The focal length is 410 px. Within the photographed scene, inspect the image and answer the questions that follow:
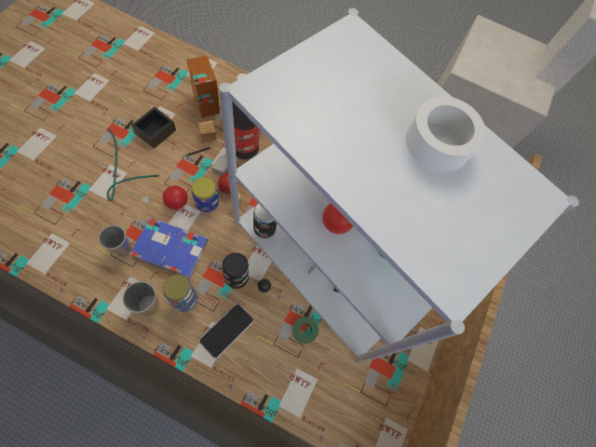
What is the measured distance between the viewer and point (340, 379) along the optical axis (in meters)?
1.053

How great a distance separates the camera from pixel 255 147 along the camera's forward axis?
4.082 feet

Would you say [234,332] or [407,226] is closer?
[407,226]

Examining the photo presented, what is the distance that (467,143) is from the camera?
24.35 inches

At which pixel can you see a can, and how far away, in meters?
[236,270], 1.011 meters

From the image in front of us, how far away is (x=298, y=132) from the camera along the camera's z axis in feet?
2.139

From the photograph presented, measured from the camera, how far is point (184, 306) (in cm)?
101.9

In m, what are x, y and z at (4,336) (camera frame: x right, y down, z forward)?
(-1.271, 0.489, 1.756)

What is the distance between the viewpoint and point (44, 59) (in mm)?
1346

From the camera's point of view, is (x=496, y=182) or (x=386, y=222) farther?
(x=496, y=182)

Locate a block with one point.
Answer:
(208, 131)

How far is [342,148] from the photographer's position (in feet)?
2.129

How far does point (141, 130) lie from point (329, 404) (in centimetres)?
94.2

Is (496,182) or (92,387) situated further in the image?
(92,387)

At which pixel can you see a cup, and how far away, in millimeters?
[141,298], 1071 millimeters

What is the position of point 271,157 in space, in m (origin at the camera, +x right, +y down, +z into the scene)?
(-0.062, -0.154, 0.950)

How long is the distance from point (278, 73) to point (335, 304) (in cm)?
64.9

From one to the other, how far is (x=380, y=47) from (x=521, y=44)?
1.556 metres

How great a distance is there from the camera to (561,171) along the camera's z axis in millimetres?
2411

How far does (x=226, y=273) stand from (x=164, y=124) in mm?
581
